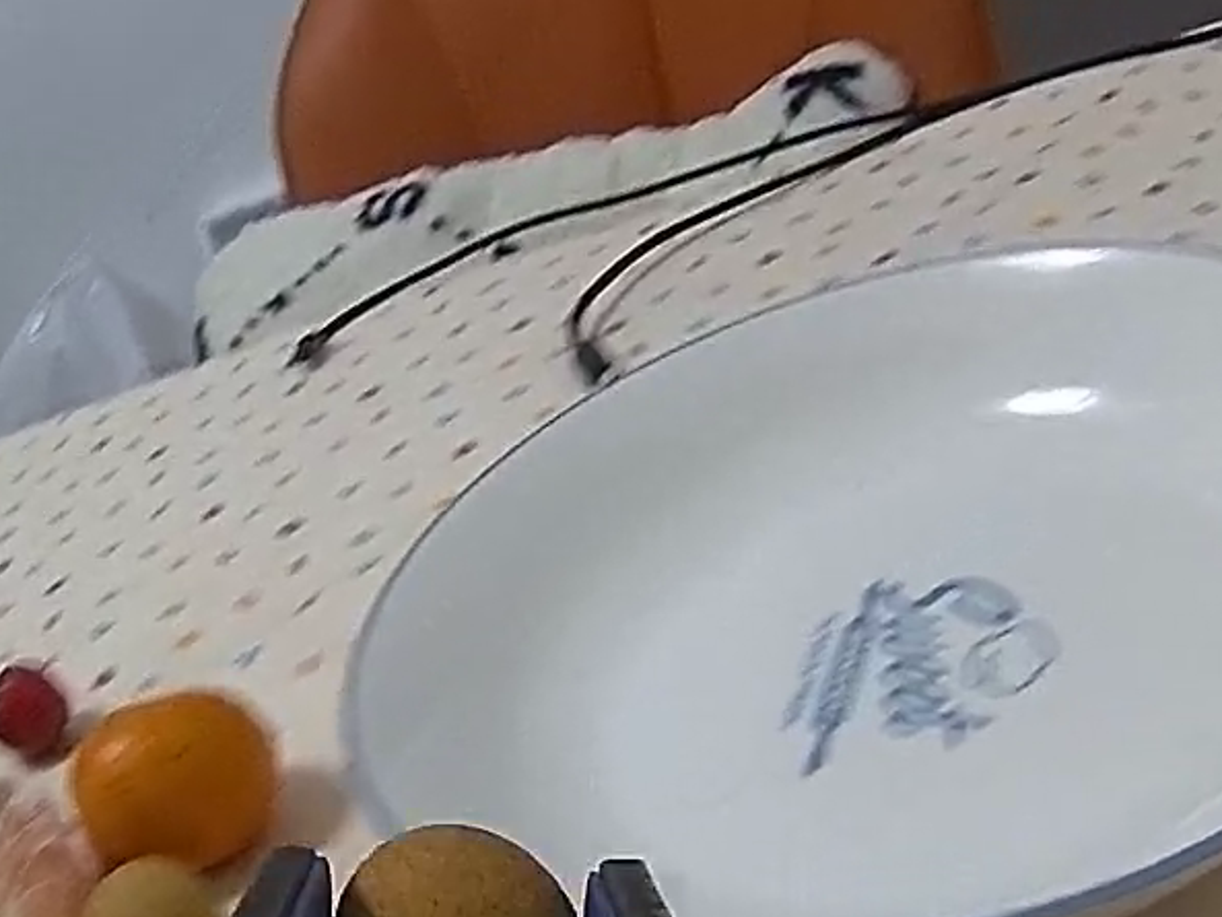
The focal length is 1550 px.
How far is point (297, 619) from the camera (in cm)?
39.9
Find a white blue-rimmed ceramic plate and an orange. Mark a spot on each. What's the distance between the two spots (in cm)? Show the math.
White blue-rimmed ceramic plate: at (932, 615), depth ≈ 28.6 cm
Orange: at (176, 773), depth ≈ 29.8 cm
Offset across the image ≈ 15.0 cm
Depth offset = 29.8 - 28.6 = 1.2 cm
Distance = sqrt(offset across the image^2 + depth offset^2) = sqrt(15.0^2 + 1.2^2) = 15.0 cm
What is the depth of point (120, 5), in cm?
175.9
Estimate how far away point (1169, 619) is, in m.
0.255
